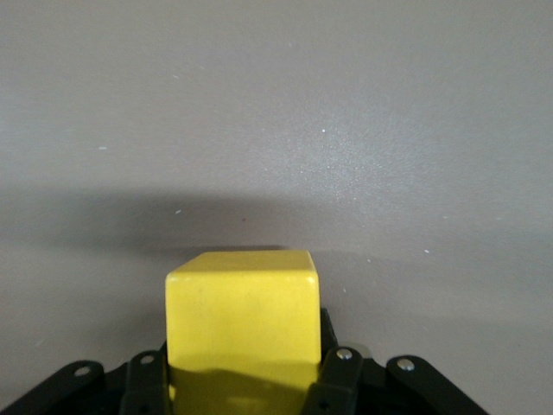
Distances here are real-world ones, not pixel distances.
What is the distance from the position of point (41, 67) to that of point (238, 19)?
4.07 inches

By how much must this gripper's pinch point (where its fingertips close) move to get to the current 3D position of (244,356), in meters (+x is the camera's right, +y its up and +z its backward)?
(0.000, 0.013, 0.057)

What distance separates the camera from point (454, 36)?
17.2 cm

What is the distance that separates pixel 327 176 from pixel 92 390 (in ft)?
0.434

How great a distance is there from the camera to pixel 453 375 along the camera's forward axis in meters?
0.180

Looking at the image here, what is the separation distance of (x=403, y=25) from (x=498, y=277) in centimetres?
14.3

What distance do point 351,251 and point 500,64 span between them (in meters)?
0.125

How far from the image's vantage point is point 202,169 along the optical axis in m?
0.173

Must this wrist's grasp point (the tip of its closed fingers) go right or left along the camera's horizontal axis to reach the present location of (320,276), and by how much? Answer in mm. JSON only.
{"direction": "right", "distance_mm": 33}

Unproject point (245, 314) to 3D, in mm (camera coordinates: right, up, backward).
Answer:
(-10, -34, -107)

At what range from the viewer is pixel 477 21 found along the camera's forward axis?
0.172 metres

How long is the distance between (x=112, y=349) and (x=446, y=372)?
7.08 inches

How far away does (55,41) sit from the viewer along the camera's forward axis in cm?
16.9

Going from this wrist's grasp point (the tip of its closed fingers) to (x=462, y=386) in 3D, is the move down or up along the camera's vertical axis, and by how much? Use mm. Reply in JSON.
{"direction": "down", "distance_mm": 37}

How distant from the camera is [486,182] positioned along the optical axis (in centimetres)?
17.6

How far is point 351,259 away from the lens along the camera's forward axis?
176 mm

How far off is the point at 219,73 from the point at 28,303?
157 mm

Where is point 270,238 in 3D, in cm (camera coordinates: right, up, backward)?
(-0.4, -1.5, -17.5)

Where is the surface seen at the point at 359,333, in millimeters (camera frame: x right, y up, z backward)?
(43, -67, -178)

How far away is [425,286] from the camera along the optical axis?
0.583ft

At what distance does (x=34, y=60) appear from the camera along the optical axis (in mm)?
170

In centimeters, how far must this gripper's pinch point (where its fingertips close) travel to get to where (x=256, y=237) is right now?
4.6
